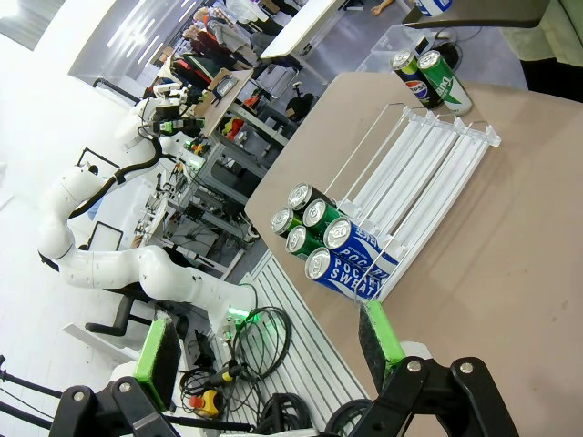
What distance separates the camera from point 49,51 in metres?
2.737

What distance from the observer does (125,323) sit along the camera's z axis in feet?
8.945

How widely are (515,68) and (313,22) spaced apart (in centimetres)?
124.5

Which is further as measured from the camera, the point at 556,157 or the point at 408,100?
the point at 408,100

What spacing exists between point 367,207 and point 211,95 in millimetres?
2322

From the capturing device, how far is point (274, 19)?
4176 millimetres

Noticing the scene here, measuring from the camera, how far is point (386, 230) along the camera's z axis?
593mm

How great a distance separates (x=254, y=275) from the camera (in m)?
1.164

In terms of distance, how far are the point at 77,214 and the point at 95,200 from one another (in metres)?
0.073

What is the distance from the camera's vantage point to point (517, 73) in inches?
57.55

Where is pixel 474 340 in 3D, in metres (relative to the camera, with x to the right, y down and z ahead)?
(0.249, 0.158, 0.387)

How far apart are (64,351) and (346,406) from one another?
2984 millimetres

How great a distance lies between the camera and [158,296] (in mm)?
849

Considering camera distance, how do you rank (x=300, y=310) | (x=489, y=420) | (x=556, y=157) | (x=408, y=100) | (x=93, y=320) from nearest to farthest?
(x=489, y=420)
(x=556, y=157)
(x=408, y=100)
(x=300, y=310)
(x=93, y=320)

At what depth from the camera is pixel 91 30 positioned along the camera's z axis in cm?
288.0

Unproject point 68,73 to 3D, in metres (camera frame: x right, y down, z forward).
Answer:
(-2.672, -1.816, 3.020)

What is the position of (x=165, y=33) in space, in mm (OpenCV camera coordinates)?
(-2628, -3976, 5714)

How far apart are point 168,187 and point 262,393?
94.88 inches

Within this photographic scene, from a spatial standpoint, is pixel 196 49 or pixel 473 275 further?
pixel 196 49

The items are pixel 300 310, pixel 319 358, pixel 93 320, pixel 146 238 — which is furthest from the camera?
pixel 93 320

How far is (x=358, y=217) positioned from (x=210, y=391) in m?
0.758

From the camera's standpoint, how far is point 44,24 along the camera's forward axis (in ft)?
8.380

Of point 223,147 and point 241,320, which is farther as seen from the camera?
point 223,147
